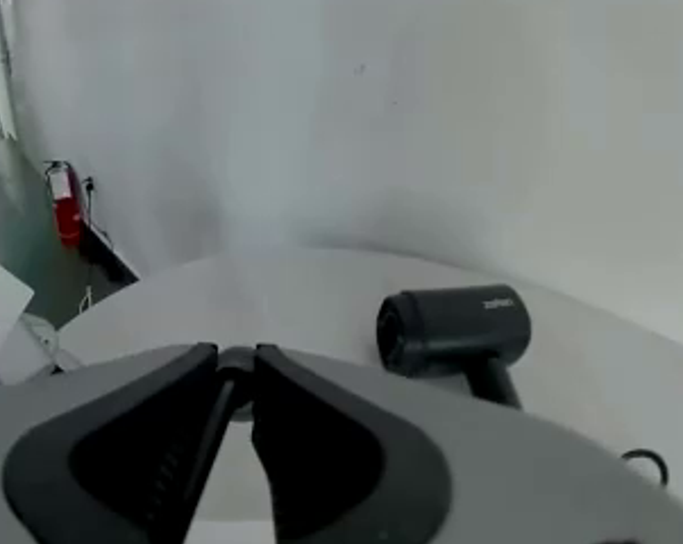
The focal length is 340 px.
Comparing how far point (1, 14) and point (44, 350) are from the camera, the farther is point (1, 14).
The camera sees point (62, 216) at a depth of 1.413 meters.
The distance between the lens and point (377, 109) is 0.441 meters.
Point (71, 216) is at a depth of 1.436 meters.
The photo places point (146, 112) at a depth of 0.741 meters.
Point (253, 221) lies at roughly 0.691 meters from the camera.
